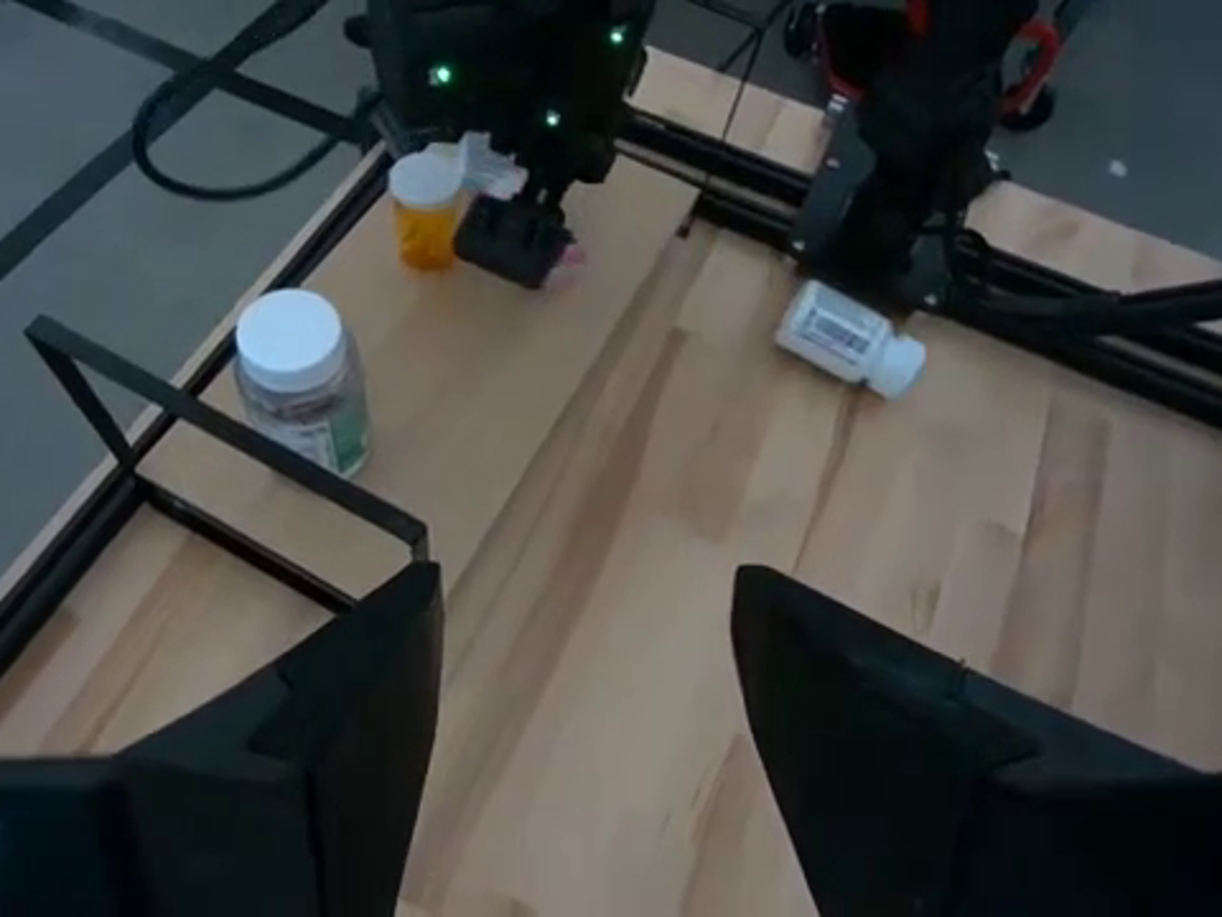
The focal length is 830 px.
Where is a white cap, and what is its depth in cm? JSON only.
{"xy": [291, 327], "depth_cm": 39.3}
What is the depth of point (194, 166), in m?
1.82
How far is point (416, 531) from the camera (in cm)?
32.1
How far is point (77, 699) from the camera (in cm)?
45.4
